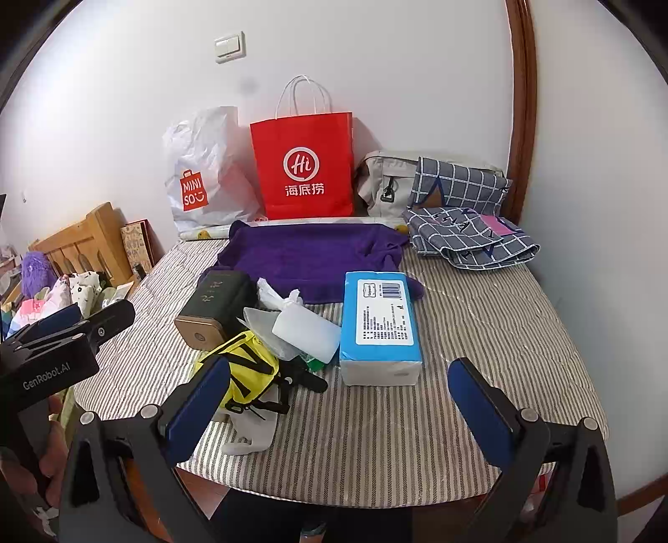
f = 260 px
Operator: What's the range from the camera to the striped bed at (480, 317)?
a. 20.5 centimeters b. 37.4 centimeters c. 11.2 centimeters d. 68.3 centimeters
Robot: b
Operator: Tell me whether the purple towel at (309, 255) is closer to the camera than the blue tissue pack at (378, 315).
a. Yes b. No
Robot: b
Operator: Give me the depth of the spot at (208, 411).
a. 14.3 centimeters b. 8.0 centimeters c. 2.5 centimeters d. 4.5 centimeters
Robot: b
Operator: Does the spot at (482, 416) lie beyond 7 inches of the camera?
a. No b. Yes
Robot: a
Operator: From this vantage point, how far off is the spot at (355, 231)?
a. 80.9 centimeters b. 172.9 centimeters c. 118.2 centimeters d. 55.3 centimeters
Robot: d
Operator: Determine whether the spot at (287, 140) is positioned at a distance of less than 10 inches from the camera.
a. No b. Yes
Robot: a
